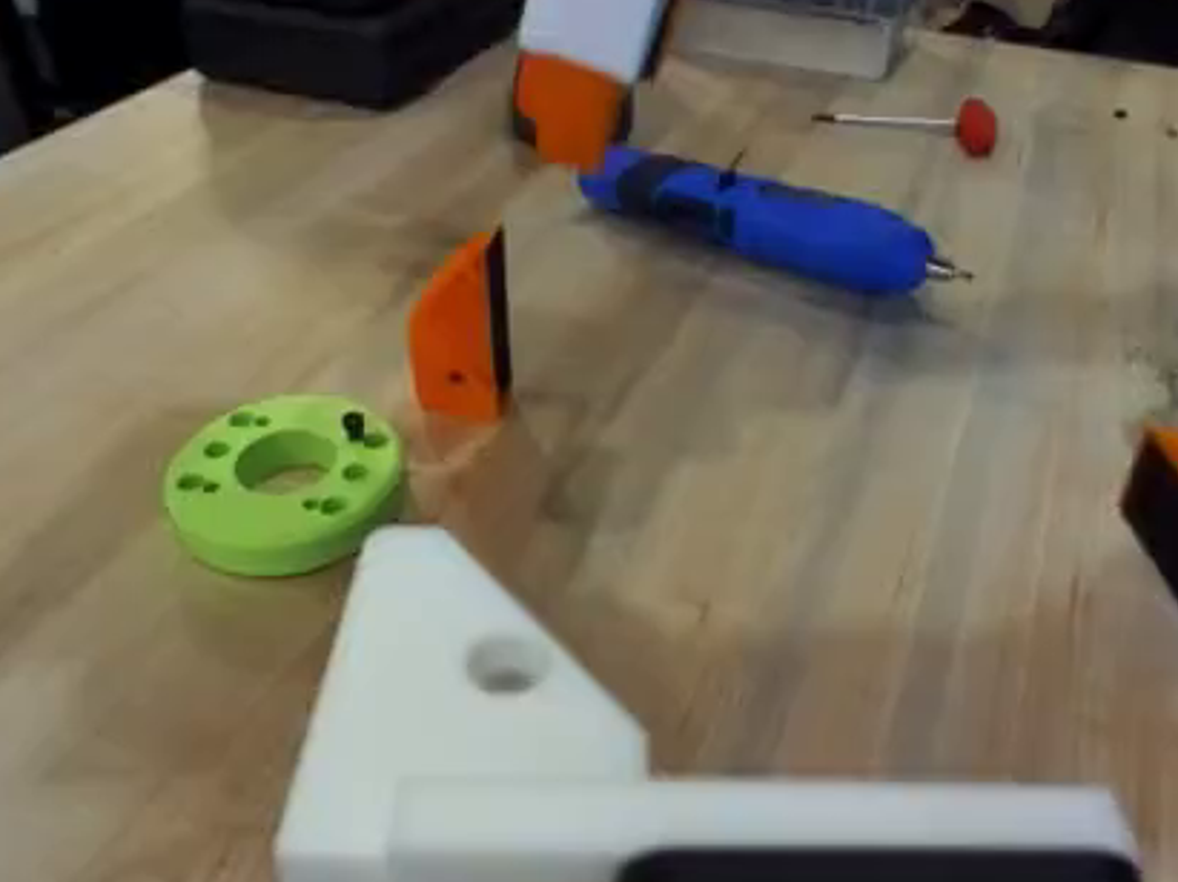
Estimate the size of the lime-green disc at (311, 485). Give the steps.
Real size: about 8.7 cm
Edges: (164, 485), (399, 485)
Apparent size = 399 - 164 = 235 px
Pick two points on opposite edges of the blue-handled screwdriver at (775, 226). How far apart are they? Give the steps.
Real size: about 4.2 cm
Edges: (765, 262), (787, 185)
Apparent size = sqrt((787 - 765)^2 + (262 - 185)^2) = 80 px
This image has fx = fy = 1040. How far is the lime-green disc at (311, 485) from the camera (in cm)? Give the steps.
Depth = focal length * real size / apparent size = 1040 * 8.7 / 235 = 38.5 cm
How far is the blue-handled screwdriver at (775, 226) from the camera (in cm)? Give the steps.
Depth = focal length * real size / apparent size = 1040 * 4.2 / 80 = 54.6 cm
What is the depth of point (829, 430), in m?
0.463
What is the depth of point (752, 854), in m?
0.099
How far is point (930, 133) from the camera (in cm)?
73.5
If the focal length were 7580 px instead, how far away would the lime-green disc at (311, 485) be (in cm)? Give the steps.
Depth = focal length * real size / apparent size = 7580 * 8.7 / 235 = 280.6 cm
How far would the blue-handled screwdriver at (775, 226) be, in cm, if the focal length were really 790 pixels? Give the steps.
Depth = focal length * real size / apparent size = 790 * 4.2 / 80 = 41.5 cm
